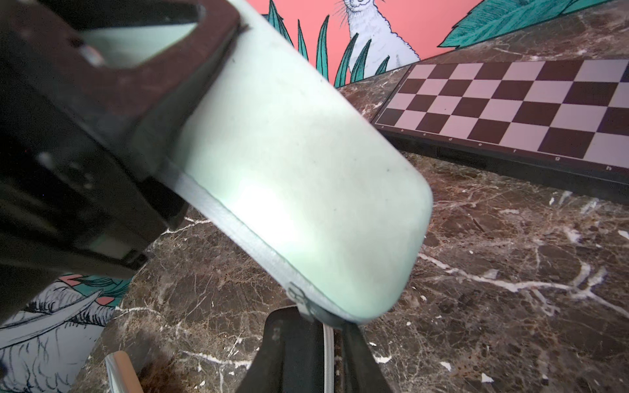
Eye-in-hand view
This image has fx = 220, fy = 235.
(1) Is the point at x=385, y=351 further back in the scene than the point at x=378, y=284? True or false?
Solution: True
(2) Is the point at x=554, y=102 further back in the scene than the point at x=345, y=113? True or false?
Solution: True
(3) Is the point at x=303, y=88 further back in the scene than the point at x=365, y=59? True or false?
Solution: False
